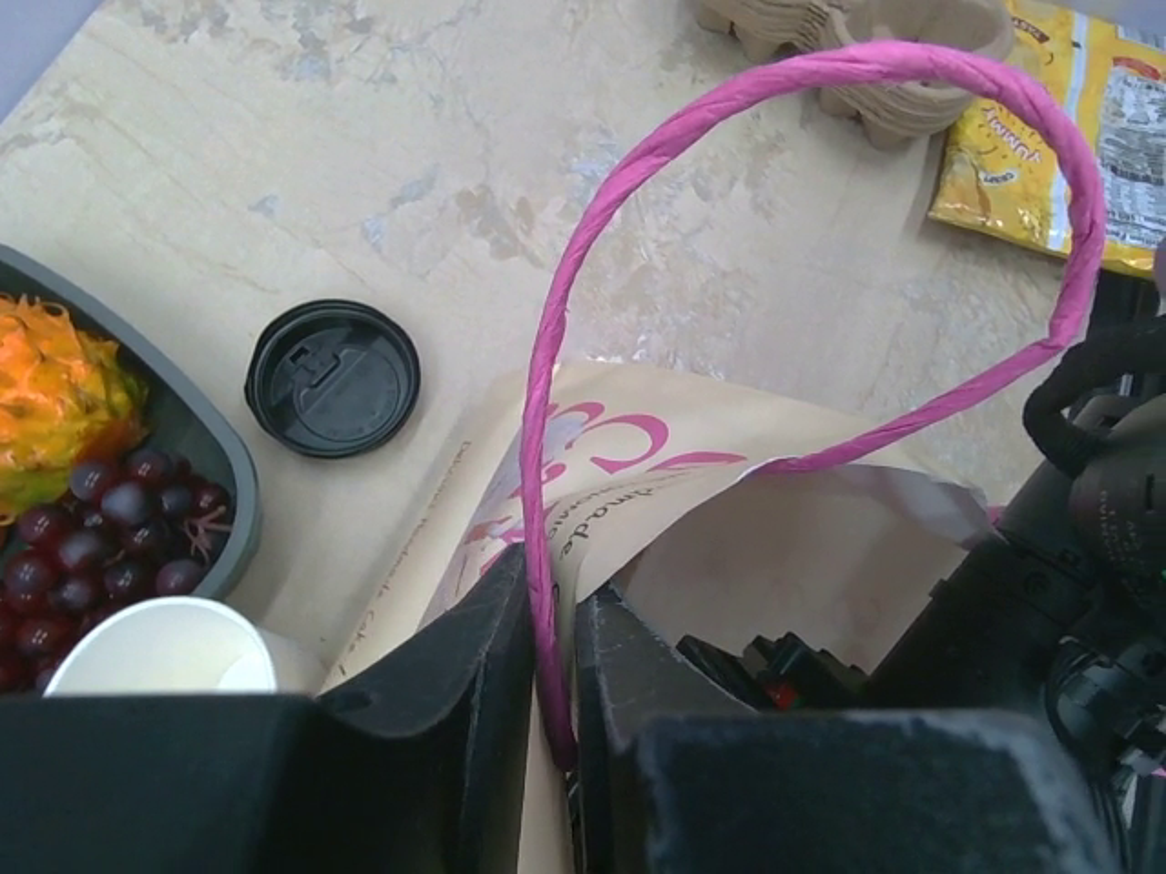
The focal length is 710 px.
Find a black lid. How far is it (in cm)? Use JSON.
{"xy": [334, 374], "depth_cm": 40.4}
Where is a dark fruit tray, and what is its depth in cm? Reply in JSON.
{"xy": [172, 392], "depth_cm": 37.7}
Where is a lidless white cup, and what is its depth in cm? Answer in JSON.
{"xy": [168, 645], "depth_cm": 29.2}
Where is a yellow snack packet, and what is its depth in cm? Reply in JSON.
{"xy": [1002, 182], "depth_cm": 46.2}
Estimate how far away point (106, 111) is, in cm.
45.8
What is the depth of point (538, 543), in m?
0.121
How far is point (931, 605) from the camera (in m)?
0.197
